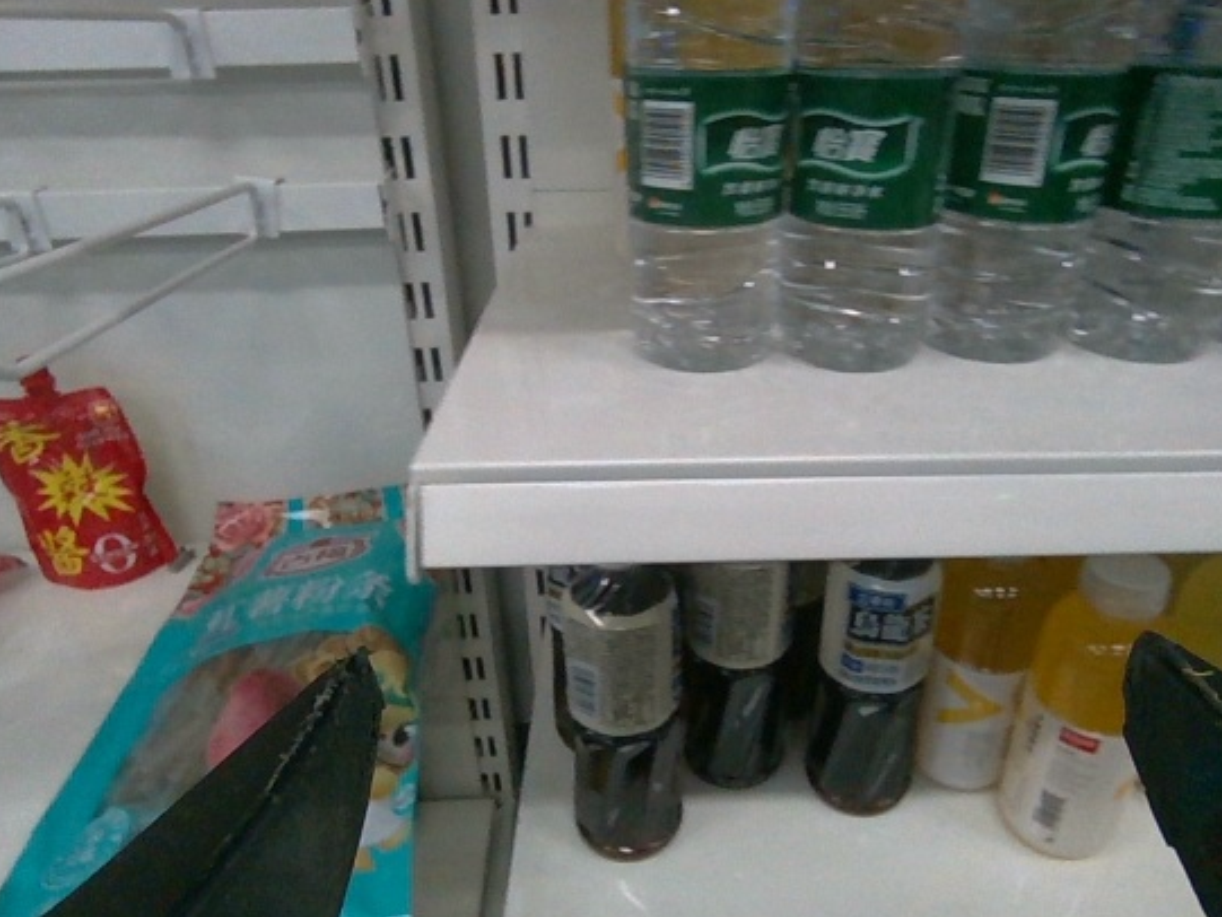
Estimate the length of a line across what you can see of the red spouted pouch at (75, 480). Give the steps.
Real size ≈ 9.2 cm
Edges: (18, 508), (138, 450)
Size in pixels = √((138 − 18)² + (508 − 450)²) = 133 px
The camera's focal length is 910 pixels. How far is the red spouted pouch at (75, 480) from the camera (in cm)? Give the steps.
Depth = focal length × real size / size in pixels = 910 × 9.2 / 133 = 62.9 cm
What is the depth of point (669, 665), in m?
0.466
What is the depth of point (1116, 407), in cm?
35.4
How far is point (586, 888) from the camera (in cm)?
51.1
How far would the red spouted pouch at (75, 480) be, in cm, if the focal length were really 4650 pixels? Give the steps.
Depth = focal length × real size / size in pixels = 4650 × 9.2 / 133 = 321.7 cm
